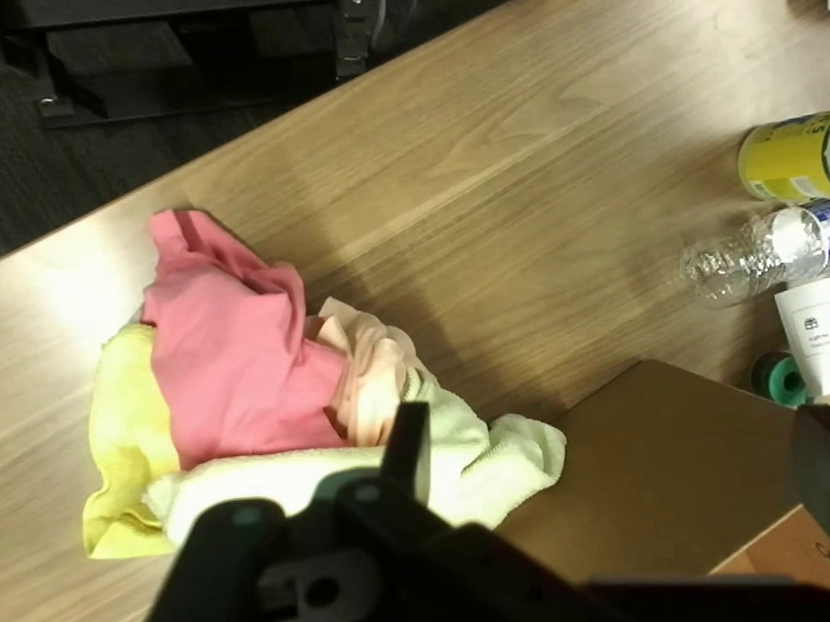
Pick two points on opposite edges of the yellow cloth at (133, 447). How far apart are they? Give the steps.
Real size ≈ 16.1 cm
Edges: (126, 558), (141, 324)
Apparent size = √((141 - 126)² + (558 - 324)²) = 234 px
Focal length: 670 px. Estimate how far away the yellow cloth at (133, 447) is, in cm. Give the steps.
Depth = focal length × real size / apparent size = 670 × 16.1 / 234 = 46.1 cm
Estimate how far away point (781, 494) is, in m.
0.40
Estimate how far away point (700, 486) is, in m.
0.45
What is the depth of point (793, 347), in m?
0.62
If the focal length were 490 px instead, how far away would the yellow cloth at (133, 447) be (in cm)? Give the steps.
Depth = focal length × real size / apparent size = 490 × 16.1 / 234 = 33.7 cm
